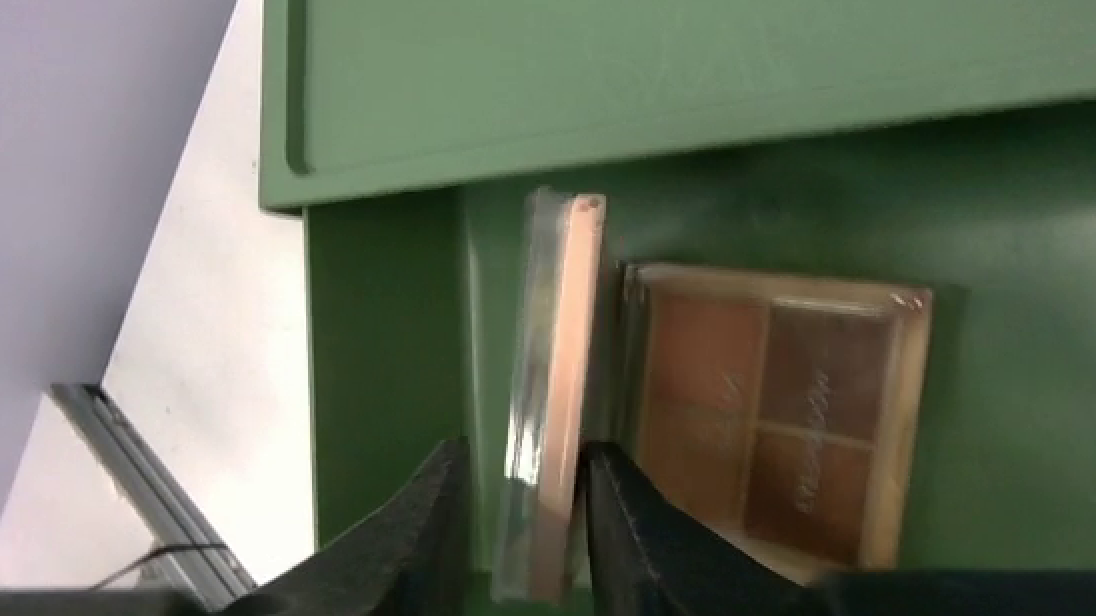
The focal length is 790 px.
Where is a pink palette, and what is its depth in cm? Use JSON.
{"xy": [555, 383], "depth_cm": 12.6}
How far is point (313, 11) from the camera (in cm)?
17.0
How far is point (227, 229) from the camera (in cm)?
53.4
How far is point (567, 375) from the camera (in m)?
0.126
